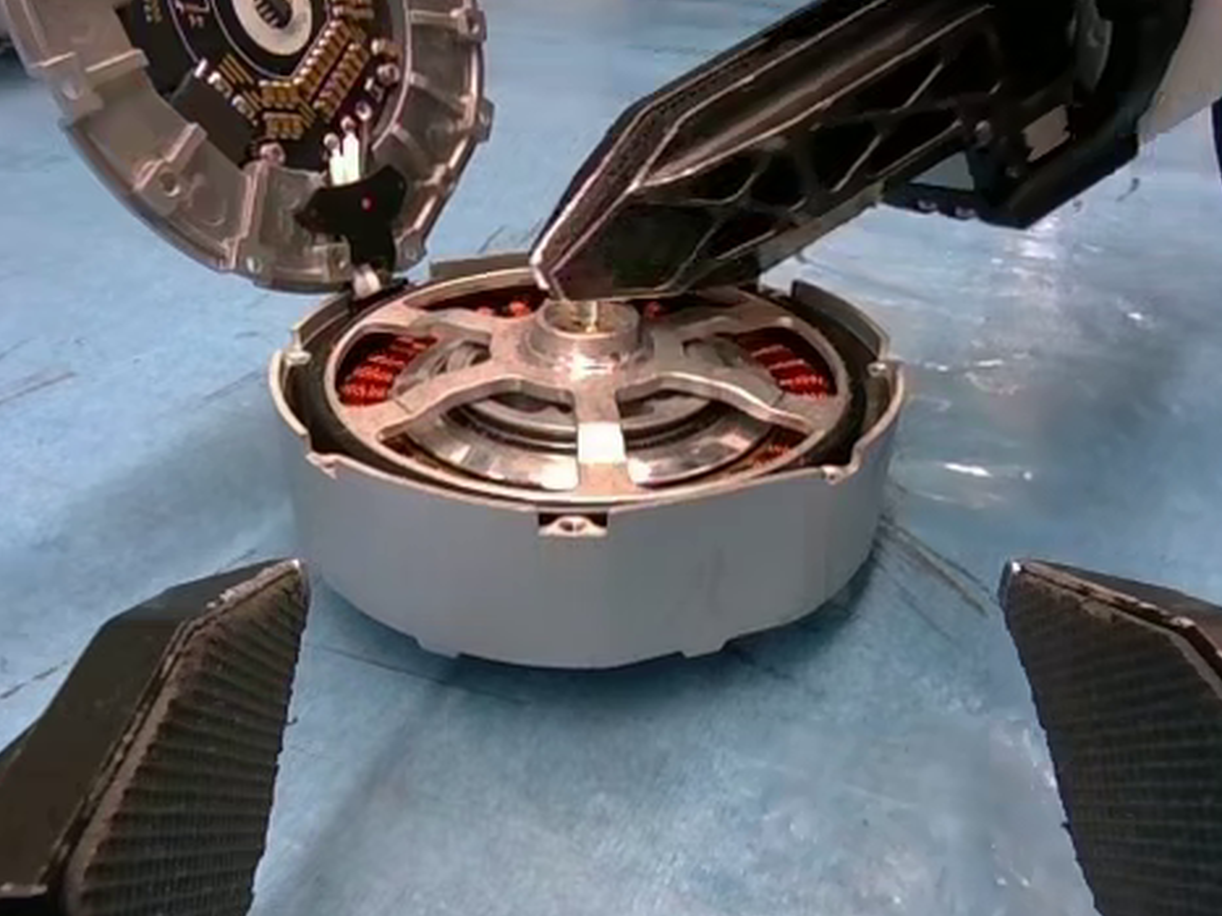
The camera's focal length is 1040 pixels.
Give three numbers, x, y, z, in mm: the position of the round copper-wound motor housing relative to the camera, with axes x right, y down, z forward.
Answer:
(-4, -5, 134)
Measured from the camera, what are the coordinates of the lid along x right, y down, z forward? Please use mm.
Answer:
(-49, -74, 158)
